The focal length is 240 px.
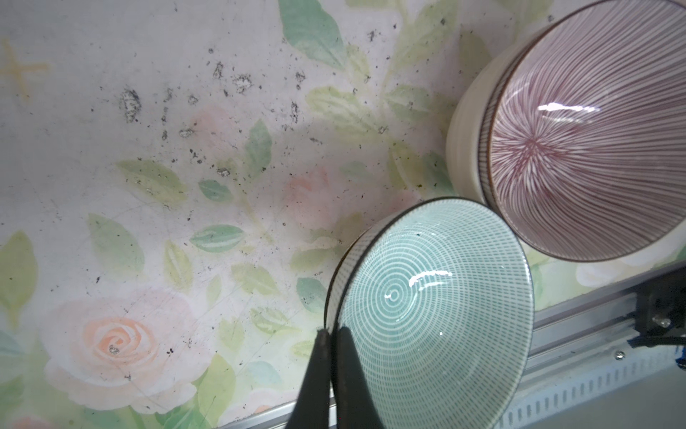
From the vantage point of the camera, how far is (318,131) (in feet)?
0.559

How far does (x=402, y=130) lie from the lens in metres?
0.179

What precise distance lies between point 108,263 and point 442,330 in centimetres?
22.6

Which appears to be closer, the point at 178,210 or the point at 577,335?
the point at 178,210

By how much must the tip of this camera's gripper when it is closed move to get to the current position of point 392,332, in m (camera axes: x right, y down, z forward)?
(0.036, 0.021, 0.054)

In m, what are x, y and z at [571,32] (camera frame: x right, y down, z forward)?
(0.111, -0.076, 0.113)

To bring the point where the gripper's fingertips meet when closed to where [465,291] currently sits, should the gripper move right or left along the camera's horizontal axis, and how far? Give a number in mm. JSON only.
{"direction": "right", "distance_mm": 79}

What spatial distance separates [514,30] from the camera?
17.6 centimetres

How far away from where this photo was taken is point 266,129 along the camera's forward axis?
165mm

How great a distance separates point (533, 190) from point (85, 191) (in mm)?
297

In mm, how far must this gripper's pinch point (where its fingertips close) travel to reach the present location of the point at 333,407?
65

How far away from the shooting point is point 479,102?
0.407 feet

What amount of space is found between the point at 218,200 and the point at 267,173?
39mm

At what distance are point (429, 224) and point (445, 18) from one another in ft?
0.453

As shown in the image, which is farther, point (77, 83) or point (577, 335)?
point (577, 335)

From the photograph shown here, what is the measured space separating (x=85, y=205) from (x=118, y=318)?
0.080 m

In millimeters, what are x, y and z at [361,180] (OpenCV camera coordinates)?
(20, -19, 182)

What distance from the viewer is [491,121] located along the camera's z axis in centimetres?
11.3

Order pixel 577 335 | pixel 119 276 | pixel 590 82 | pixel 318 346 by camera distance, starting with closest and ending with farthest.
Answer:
pixel 318 346
pixel 590 82
pixel 119 276
pixel 577 335

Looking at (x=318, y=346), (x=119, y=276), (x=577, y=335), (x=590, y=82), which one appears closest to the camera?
(x=318, y=346)

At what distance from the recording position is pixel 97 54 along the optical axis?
14.3cm

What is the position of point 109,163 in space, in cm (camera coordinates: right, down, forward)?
(-14.6, -2.6, 15.6)

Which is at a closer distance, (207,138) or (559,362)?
(207,138)

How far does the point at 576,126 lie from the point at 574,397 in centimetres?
28.7

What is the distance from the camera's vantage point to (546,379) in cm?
25.2

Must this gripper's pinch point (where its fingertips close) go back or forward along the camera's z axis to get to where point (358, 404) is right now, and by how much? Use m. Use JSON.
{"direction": "back", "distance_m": 0.033}

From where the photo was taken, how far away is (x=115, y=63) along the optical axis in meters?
0.146
